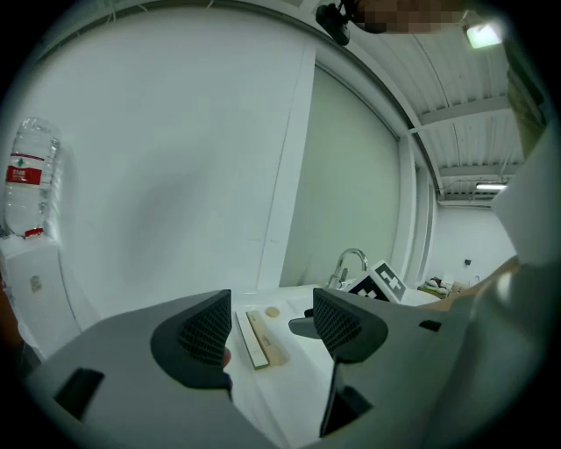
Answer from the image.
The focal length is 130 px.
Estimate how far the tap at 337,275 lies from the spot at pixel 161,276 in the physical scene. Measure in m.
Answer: 0.706 m
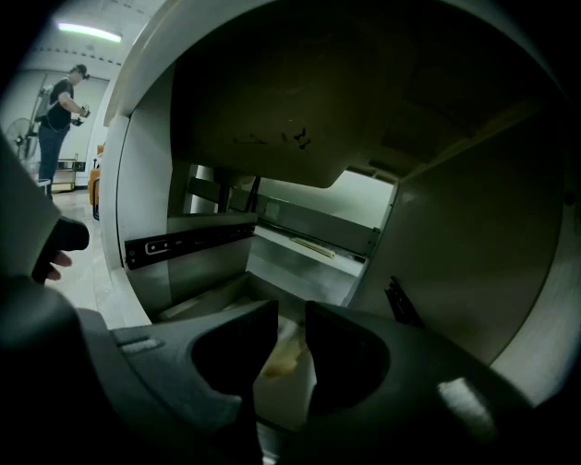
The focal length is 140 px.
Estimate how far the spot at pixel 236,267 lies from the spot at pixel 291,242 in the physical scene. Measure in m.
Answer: 0.309 m
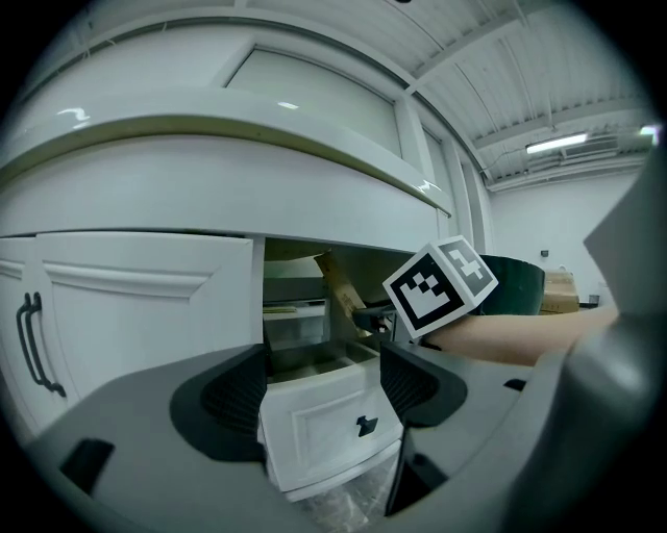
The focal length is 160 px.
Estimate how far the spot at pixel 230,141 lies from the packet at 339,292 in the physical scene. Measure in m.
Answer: 0.272 m
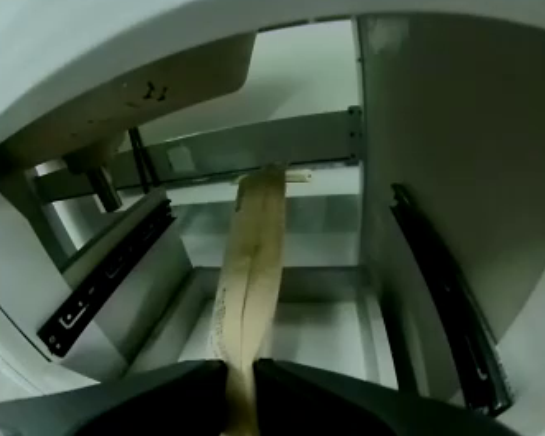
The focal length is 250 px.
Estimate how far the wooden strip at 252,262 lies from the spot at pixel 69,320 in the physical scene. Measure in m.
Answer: 0.169 m
